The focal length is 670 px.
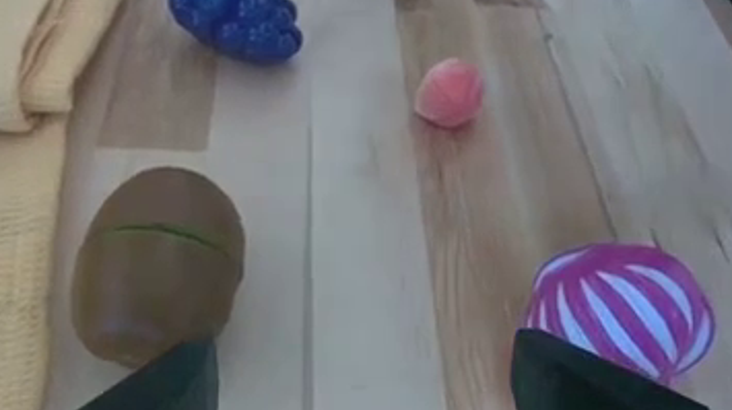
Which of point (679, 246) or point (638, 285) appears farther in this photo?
point (679, 246)

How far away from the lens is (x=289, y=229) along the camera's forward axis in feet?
0.842

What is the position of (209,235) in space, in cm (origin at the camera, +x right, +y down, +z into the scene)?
(-4.8, 0.9, 20.0)

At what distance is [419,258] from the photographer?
25.6 cm

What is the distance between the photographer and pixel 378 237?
0.260m

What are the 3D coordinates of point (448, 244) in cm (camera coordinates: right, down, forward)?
(3.1, 1.5, 26.3)

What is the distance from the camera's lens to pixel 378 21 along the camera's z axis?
0.348m

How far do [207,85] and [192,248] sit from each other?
0.421ft

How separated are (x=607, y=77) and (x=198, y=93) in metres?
0.196

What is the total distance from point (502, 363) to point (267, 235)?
9.6 centimetres

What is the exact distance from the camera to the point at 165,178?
8.18 inches

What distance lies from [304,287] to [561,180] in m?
0.123

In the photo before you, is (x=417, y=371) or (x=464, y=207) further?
(x=464, y=207)

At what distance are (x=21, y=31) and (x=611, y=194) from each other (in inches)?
9.93

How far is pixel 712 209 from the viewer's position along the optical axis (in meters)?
0.294

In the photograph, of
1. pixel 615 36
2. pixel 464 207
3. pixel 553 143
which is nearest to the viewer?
pixel 464 207

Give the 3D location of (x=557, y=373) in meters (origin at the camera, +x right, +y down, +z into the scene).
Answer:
(0.025, 0.023, 0.091)

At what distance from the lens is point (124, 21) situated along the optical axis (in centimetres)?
32.3

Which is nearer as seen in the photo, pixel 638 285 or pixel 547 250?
pixel 638 285

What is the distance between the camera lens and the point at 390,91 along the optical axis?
315mm

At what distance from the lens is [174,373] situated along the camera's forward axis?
0.280 feet

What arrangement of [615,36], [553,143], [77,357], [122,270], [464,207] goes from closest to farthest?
[122,270], [77,357], [464,207], [553,143], [615,36]

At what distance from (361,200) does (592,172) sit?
0.103 meters
